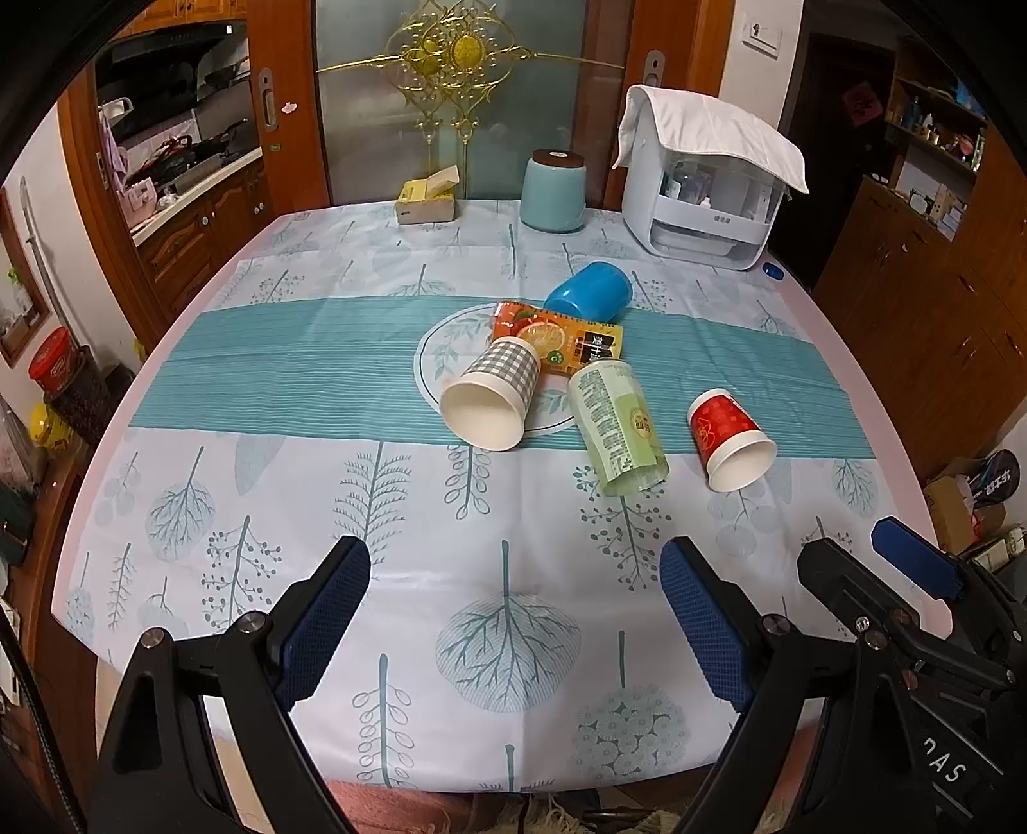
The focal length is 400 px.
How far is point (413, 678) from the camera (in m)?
0.227
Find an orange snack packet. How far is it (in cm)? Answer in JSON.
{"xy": [569, 342], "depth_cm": 35.9}
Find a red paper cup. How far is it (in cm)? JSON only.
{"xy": [718, 432], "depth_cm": 30.8}
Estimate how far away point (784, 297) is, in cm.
58.1
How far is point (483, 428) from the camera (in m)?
0.332
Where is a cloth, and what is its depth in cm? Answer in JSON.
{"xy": [693, 122], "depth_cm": 38.9}
